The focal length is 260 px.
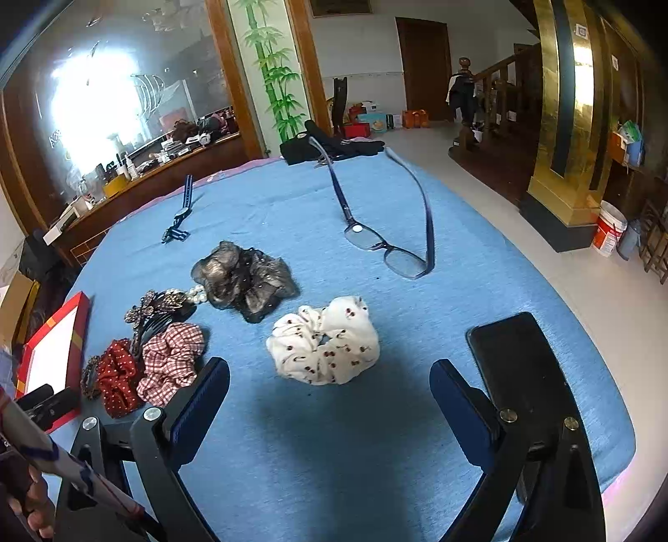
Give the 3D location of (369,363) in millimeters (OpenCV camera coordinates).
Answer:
(31, 57, 186)

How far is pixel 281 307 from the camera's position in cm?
27.0

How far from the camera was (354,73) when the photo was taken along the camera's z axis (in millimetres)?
2949

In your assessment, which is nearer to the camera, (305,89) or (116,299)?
(116,299)

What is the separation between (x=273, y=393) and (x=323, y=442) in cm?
6.2

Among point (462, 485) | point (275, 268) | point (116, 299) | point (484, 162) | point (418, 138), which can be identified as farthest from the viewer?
point (418, 138)

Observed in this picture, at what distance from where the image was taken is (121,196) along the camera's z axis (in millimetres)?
698

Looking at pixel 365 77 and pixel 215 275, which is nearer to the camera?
pixel 215 275

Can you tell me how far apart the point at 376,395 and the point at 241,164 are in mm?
874

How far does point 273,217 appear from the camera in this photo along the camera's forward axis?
411mm

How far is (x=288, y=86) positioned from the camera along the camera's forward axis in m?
0.732

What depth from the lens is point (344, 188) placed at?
0.442m

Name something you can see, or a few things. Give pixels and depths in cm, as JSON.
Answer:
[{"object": "white cherry scrunchie", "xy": [324, 340], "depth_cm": 20.5}]

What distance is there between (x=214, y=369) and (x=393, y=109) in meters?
4.684

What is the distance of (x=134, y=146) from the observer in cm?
175.0

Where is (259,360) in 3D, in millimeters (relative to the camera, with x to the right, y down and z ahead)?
(-65, 68, 229)

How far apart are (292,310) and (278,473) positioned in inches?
6.37

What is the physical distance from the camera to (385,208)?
374mm
